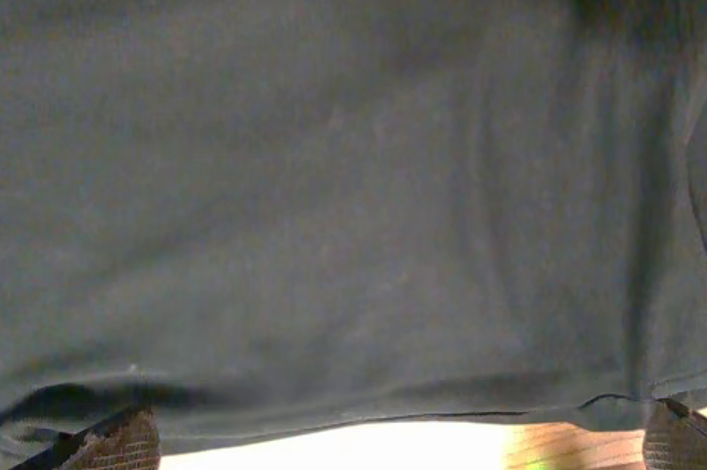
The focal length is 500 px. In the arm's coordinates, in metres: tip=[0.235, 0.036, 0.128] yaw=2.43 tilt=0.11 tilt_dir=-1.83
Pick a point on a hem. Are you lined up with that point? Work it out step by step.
Hem: at (356, 417)
Going straight down, the gripper lands at: (413, 238)
Error right in the picture ≈ -0.029 m
Error up in the picture ≈ -0.101 m
Picture right, in the arm's axes = (cos(yaw), sin(yaw)) = (cos(2.43), sin(2.43)) = (-0.757, 0.653)
Picture up, in the arm's axes = (-sin(yaw), cos(yaw)) = (-0.653, -0.757)
Move = error right · picture right + error up · picture up = -0.029 · (-0.757, 0.653) + (-0.101) · (-0.653, -0.757) = (0.088, 0.058) m
New position = tip + move = (0.235, 0.036) + (0.088, 0.058) = (0.323, 0.094) m
Distance to move = √(0.088² + 0.058²) = 0.105 m
Lined up (within 0.02 m)? 0.105 ≥ 0.02, so no
